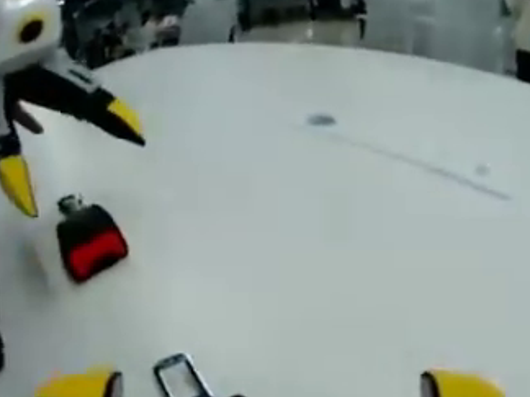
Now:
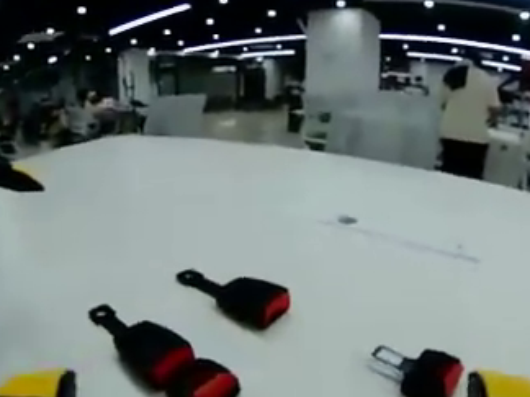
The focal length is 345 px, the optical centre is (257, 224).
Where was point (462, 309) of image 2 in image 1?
[434, 296]
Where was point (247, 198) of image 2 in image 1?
[221, 100]
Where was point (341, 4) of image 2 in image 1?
out of view
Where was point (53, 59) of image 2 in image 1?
out of view
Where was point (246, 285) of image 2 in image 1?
[87, 217]
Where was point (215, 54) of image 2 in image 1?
out of view
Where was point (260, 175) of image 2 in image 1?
[262, 73]
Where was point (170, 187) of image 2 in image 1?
[154, 95]
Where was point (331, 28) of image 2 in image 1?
out of view
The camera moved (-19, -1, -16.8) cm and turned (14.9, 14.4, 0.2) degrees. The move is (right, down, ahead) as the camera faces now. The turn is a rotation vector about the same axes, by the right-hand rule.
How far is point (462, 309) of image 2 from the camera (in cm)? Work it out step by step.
In image 1: (434, 296)
Lens distortion: too large to triangulate
Estimated depth ≈ 36.1 cm
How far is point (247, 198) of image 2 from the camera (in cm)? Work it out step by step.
In image 1: (221, 100)
Lens distortion: too large to triangulate
Estimated depth ≈ 75.2 cm
